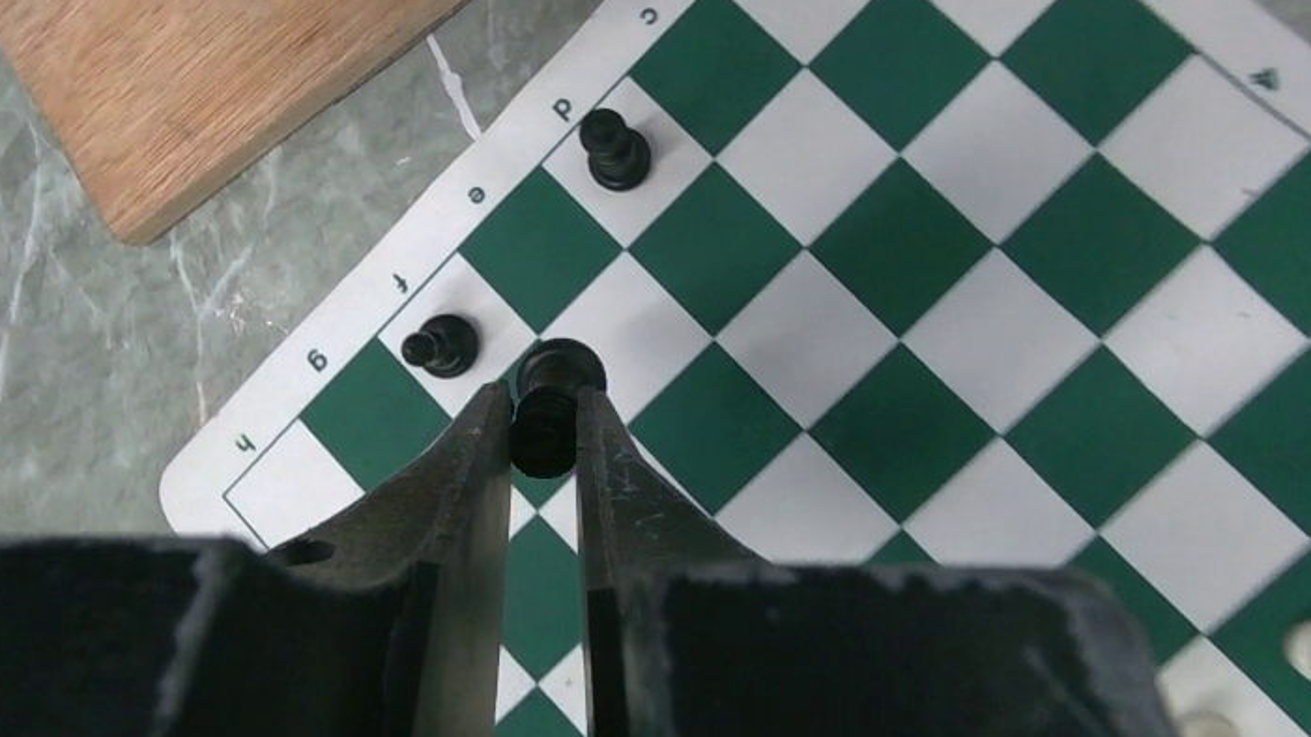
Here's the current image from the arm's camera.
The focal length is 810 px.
Which side of the black pawn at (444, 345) would you tap to send it toward the middle of the picture, left or right?
(A) left
(B) right
Answer: A
Between saying the board at (967, 298) is on the photo's right and saying it is on the photo's left, which is accurate, the second or the first?
(A) the second
(B) the first
Answer: B
If something struck the board at (967, 298) on its left as seen in the photo, would the board at (967, 298) move toward the middle or the edge of the frame?
(A) the middle
(B) the edge
Answer: B
